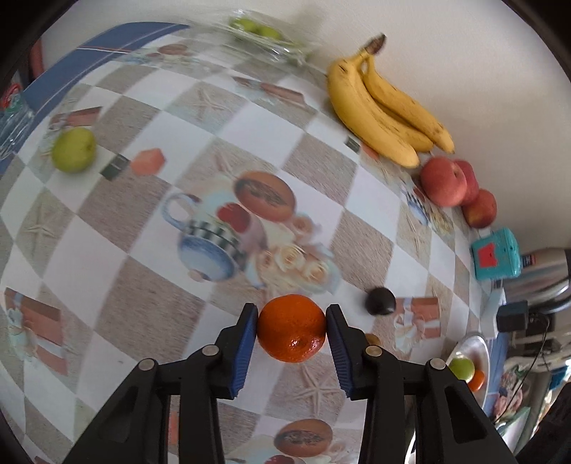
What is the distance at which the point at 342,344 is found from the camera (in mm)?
82

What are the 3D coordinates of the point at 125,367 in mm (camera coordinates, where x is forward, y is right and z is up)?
(101, -109, -77)

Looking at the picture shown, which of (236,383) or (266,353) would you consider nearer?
(236,383)

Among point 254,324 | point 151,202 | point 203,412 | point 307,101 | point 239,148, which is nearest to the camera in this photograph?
point 203,412

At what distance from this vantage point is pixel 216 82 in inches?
7.15

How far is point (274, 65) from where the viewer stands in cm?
23.5

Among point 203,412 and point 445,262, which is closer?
point 203,412

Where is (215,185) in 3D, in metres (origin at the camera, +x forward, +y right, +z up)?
(0.157, -0.057, 0.051)

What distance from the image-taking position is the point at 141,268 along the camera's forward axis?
12.3 centimetres

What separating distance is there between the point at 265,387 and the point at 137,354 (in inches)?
3.57

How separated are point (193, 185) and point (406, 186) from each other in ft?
0.807

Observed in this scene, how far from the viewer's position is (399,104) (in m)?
0.219

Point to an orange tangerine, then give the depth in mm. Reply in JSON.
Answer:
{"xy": [291, 327], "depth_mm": 104}

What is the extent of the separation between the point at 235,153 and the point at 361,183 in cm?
12.7

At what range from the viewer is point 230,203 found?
158 mm

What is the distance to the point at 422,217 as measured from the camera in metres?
0.240

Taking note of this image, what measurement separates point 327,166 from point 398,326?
0.171 meters

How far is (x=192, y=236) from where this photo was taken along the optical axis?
14.2 centimetres

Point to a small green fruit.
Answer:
(74,150)
